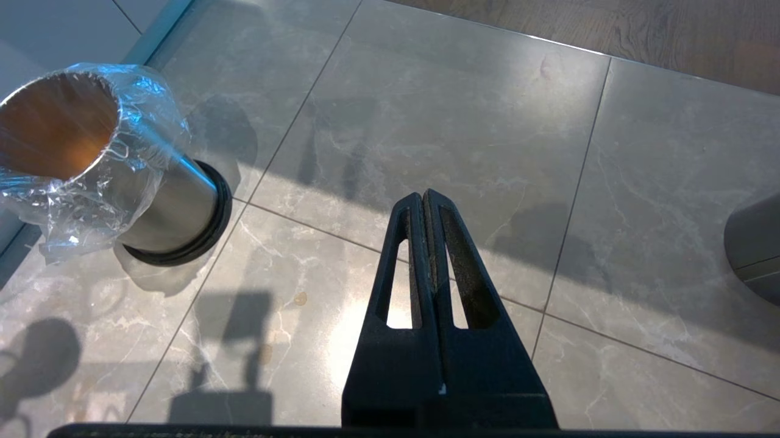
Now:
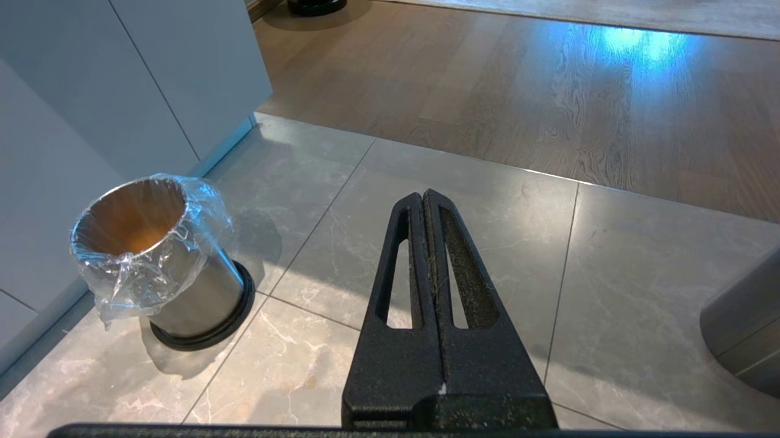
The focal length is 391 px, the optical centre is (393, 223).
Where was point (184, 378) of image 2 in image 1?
[167, 295]
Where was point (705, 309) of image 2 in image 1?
[732, 217]
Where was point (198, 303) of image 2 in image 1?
[165, 221]
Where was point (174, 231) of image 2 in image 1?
[109, 149]
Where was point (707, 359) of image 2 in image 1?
[723, 271]
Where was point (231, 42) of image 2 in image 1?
out of view
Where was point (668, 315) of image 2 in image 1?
[691, 223]
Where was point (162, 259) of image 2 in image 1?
[101, 186]
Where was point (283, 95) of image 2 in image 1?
out of view
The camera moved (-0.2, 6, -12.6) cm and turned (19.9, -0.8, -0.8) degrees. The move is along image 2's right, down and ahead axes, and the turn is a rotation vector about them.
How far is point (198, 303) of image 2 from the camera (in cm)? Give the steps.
Match in image 1: (165, 221)
Lens distortion: small
Without the rotation = (165, 221) rotated by (-19.9, 0.8, 0.8) degrees = (158, 358)
Disparity in y = 358 − 303 = 55 px
Pixels from centre = 358 − 223 = 135 px
Depth = (focal length × move down − pixels from centre × move ahead) ÷ disparity = (391 × 6 − 135 × (-12.6)) ÷ 55 = (2346 − (-1701)) ÷ 55 = 4047 ÷ 55 = 73.6 cm
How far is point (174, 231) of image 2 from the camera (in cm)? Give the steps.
Match in image 1: (109, 149)
Lens distortion: small
Without the rotation = (109, 149) rotated by (-19.9, 0.8, 0.8) degrees = (119, 282)
Disparity in x = 119 − 174 = -55 px
Pixels from centre = 119 − 393 = -274 px
Depth = (focal length × move right − pixels from centre × move ahead) ÷ disparity = (391 × (-0.2) − (-274) × (-12.6)) ÷ (-55) = (-78.2 − 3452.4) ÷ (-55) = -3530.6 ÷ (-55) = 64.2 cm
